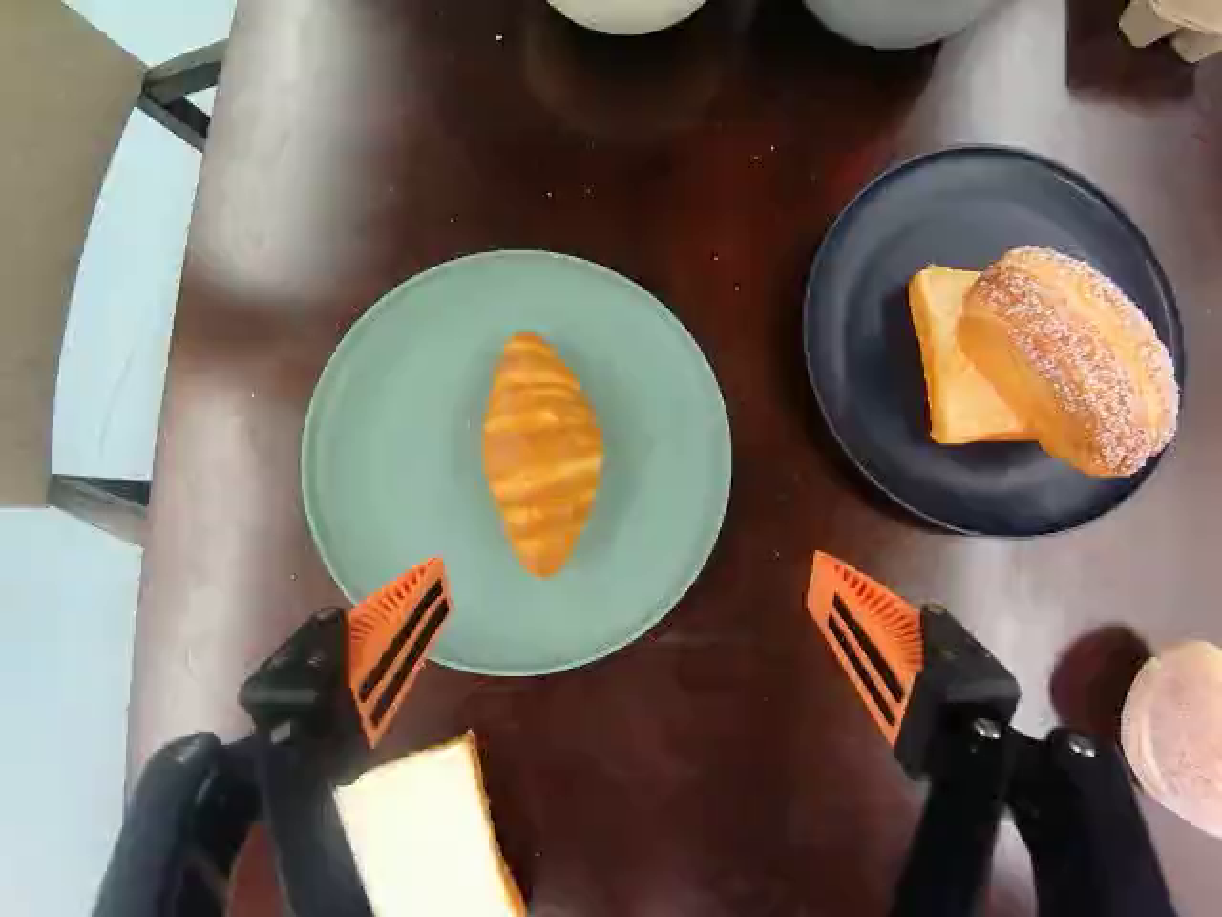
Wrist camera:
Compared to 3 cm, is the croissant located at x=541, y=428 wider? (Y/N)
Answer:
Y.
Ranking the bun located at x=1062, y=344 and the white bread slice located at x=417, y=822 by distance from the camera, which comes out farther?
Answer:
The white bread slice.
